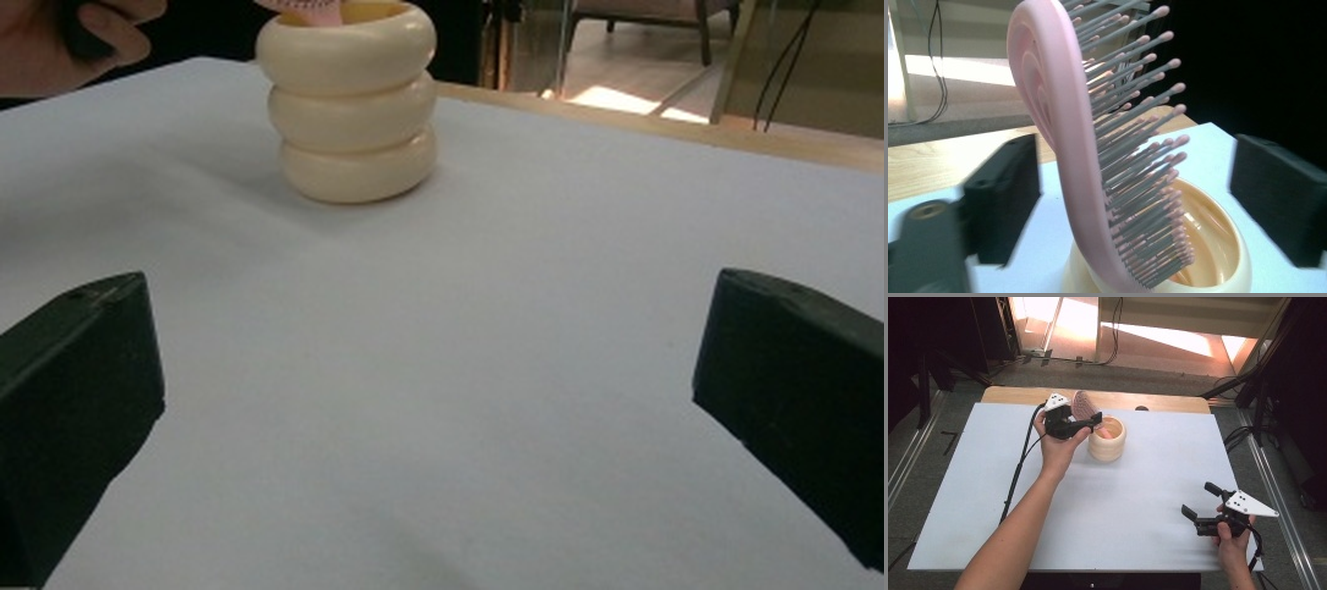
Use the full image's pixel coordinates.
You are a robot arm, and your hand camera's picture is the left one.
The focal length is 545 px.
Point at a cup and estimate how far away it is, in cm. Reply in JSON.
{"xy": [350, 101], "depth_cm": 29.5}
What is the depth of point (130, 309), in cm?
8.2
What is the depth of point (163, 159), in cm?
42.0
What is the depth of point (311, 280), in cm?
27.3
